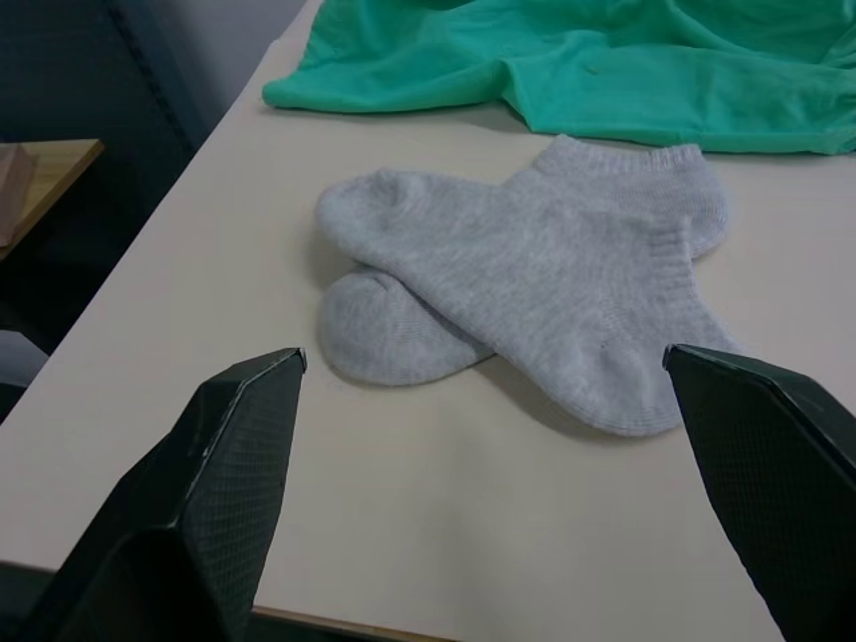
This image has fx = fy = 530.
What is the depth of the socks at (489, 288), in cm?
21.2
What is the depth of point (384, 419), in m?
0.185
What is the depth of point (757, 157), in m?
0.263
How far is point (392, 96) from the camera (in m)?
0.344
